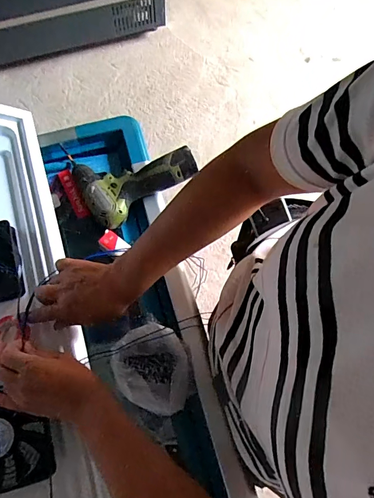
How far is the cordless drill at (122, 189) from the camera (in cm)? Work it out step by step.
Edge pixels: (71, 170), (198, 170)
True size: about 22.2 cm
Size in the image = 198 - 71 = 127 px
Focal length: about 360 px
Depth = focal length * true size / size in the image = 360 * 22.2 / 127 = 62.9 cm
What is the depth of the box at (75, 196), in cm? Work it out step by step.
Edge pixels: (62, 170), (83, 218)
True size: about 9.3 cm
Size in the image = sqrt((83 - 62)^2 + (218 - 170)^2) = 52 px
Depth = focal length * true size / size in the image = 360 * 9.3 / 52 = 64.4 cm
